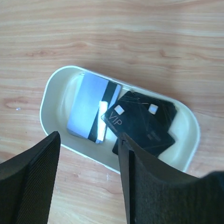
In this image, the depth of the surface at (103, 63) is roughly 10.9 in.
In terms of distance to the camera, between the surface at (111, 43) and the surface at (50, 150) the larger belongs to the surface at (111, 43).
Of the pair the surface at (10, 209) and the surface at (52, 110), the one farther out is the surface at (52, 110).
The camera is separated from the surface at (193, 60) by 9.7 in.
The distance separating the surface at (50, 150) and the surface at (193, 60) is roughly 8.0 in.
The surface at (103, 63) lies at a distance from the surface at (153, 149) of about 5.1 in.
